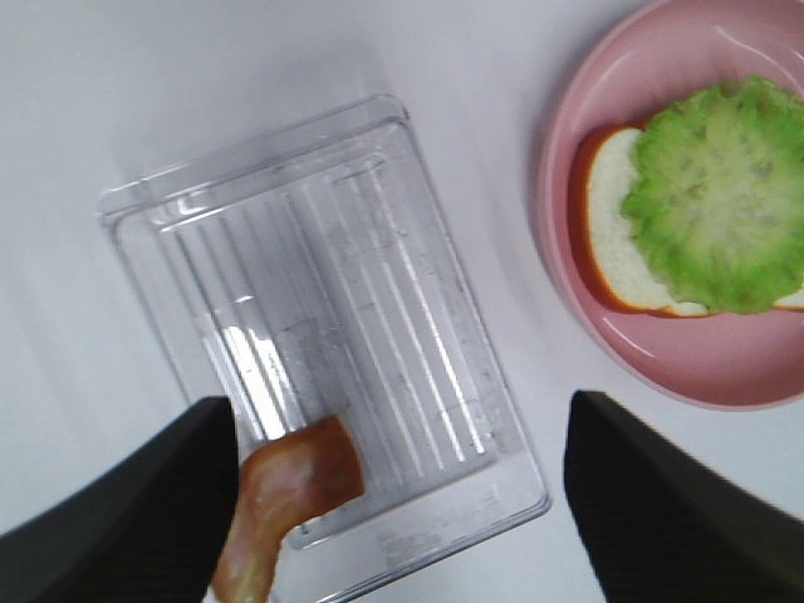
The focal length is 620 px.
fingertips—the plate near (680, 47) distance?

29 cm

